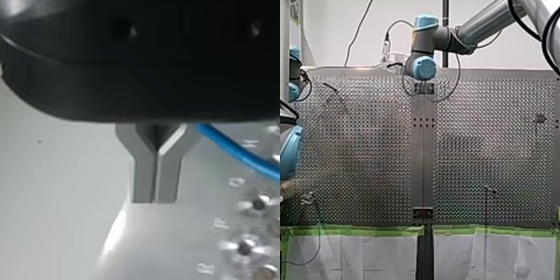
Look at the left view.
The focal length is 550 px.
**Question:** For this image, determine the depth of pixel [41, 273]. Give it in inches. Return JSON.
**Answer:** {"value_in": 46.6}

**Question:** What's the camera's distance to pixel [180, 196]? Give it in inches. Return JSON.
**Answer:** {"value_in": 9.4}

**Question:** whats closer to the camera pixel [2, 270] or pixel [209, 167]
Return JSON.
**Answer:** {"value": "pixel [209, 167]"}

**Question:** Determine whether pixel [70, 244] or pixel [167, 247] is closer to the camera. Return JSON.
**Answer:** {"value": "pixel [167, 247]"}

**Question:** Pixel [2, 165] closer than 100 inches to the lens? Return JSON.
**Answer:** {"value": true}

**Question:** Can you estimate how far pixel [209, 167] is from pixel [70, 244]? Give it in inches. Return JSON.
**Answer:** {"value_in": 39.3}

